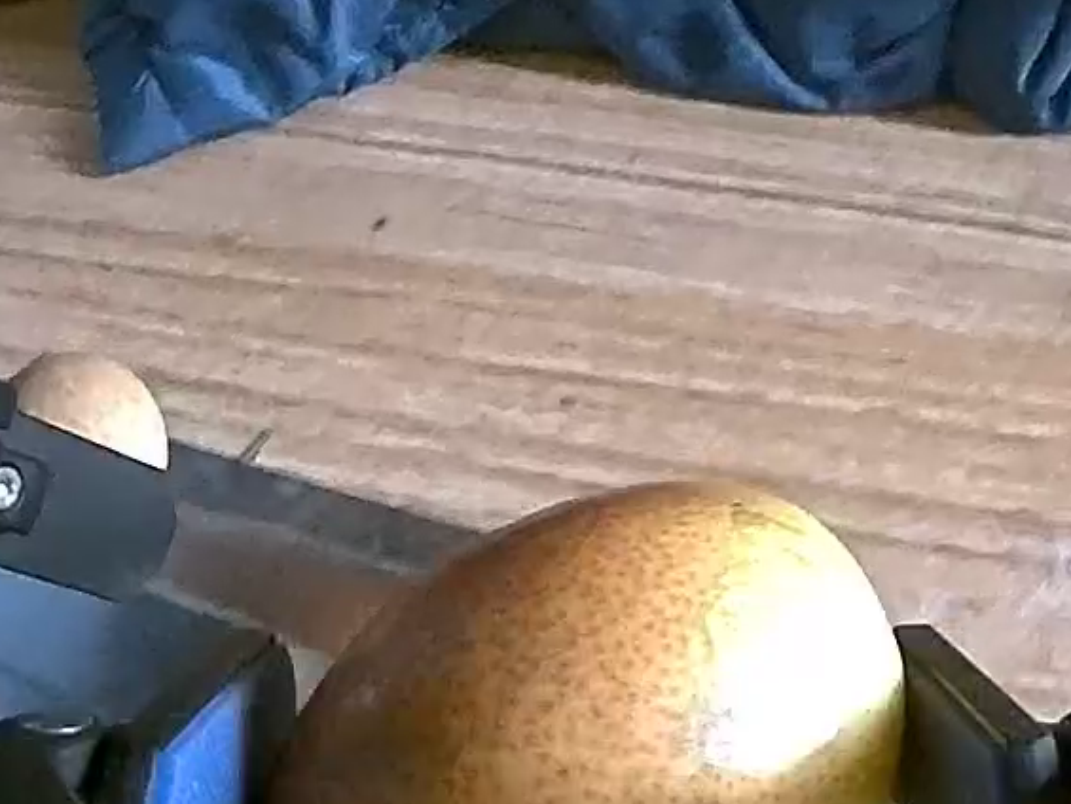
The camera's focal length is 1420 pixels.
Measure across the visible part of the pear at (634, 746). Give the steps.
True span ≈ 5.7 cm
Endpoints: (266, 803), (901, 706)
Span in pixels = √((901 - 266)² + (803 - 706)²) = 642 px
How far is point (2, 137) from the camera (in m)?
0.311
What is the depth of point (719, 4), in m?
0.285
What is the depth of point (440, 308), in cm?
26.1
